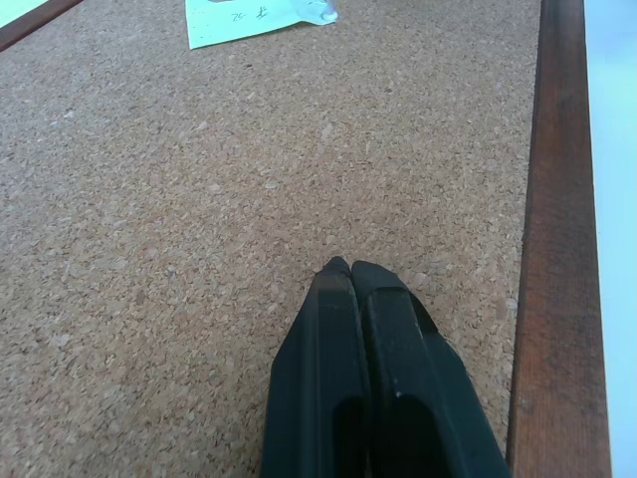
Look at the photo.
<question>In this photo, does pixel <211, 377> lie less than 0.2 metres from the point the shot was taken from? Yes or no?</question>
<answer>yes</answer>
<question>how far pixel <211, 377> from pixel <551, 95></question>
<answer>0.155 metres</answer>
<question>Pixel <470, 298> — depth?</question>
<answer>0.101 metres</answer>
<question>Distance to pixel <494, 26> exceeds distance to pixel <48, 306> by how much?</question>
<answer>0.077 metres</answer>
